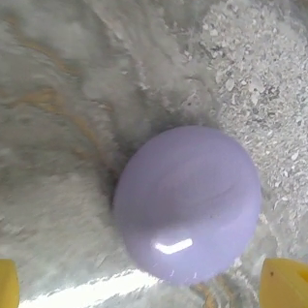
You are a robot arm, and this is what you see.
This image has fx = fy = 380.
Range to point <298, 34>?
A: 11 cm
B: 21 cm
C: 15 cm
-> C
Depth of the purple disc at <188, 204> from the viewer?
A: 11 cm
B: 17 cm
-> A
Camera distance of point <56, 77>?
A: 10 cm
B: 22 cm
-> A
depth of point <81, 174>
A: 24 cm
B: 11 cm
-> B
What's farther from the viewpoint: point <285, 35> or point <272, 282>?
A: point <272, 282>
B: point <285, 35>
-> B
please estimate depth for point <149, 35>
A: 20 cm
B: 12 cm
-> B
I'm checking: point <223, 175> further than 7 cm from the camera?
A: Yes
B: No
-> A
